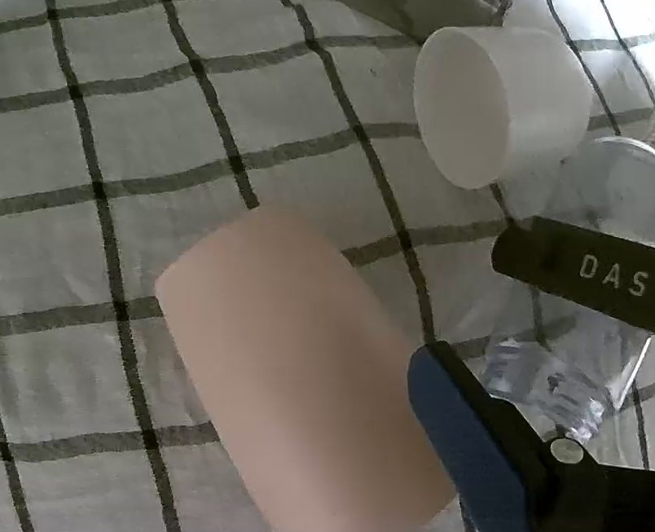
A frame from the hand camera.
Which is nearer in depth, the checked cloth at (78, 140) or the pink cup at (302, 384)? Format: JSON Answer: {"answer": "pink cup"}
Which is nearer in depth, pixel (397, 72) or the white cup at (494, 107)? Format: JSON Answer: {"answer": "white cup at (494, 107)"}
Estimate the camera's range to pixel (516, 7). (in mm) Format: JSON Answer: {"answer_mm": 279}
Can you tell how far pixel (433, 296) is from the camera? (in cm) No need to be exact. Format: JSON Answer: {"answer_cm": 22}
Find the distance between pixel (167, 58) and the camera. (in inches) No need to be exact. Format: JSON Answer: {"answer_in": 9}
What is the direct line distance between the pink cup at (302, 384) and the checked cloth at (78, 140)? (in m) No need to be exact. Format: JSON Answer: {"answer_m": 0.15}
